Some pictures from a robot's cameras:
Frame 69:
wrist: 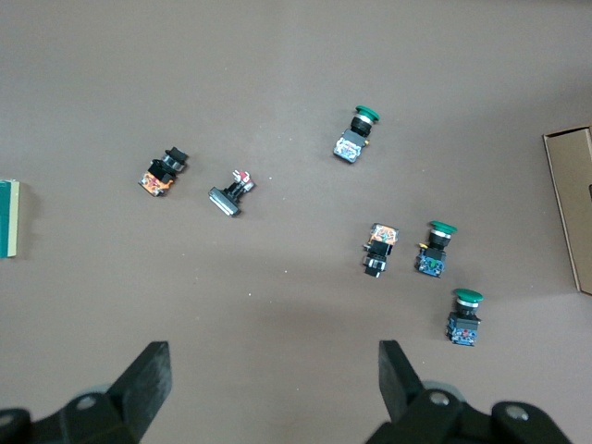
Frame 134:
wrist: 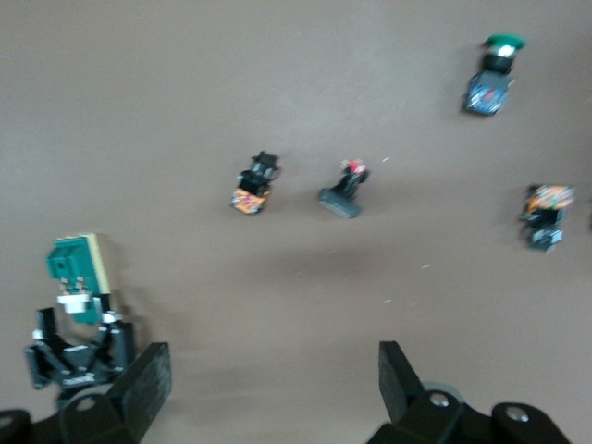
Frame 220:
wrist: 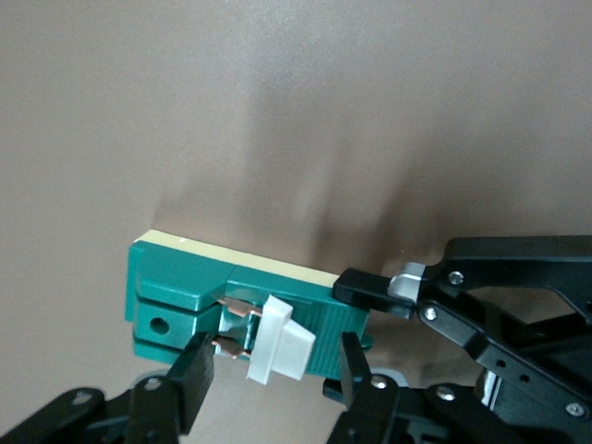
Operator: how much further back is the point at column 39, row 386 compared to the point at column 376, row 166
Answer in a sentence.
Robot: It's 6.6 centimetres deeper.
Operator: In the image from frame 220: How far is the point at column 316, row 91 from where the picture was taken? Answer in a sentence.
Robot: It's 16.2 centimetres away.
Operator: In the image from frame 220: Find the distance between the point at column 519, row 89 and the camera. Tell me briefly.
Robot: Roughly 15.3 centimetres from the viewpoint.
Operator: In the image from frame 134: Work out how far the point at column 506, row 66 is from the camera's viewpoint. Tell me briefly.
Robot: Roughly 37.8 centimetres.
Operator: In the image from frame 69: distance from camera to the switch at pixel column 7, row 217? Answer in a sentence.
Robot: It's about 54.9 centimetres away.
